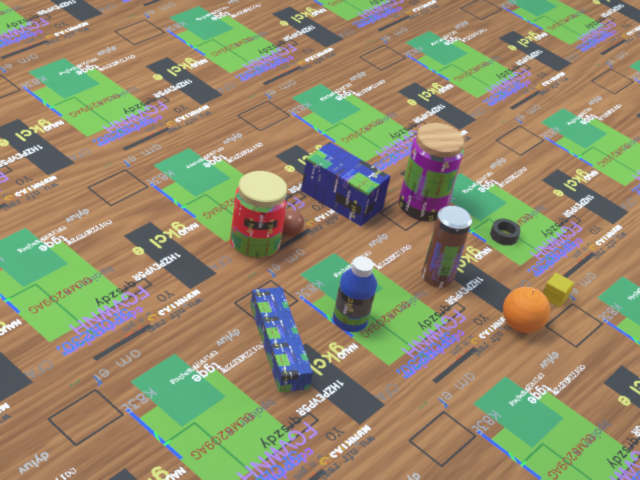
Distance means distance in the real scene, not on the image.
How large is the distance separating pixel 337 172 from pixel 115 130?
1.357 feet

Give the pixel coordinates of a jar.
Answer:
[258,214]

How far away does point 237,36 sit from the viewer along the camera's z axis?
230.2 cm

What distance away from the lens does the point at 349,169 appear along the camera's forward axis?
190.3cm

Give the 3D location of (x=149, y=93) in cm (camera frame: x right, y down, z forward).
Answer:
(-31.4, -27.0, 210.8)

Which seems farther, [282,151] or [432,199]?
[282,151]

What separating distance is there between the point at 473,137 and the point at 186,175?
56.5 cm

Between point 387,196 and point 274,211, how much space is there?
0.986ft

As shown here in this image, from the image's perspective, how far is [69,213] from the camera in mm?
1828

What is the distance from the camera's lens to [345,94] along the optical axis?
7.225 feet

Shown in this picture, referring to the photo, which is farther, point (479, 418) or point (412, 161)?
point (412, 161)

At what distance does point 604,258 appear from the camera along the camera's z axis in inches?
76.50

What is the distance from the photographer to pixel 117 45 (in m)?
2.213

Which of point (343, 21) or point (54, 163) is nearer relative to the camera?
point (54, 163)

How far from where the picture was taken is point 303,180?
6.367 feet

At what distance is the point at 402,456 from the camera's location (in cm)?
155.7

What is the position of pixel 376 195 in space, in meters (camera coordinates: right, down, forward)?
(0.094, -0.074, 1.897)

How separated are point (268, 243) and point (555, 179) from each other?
0.606 m
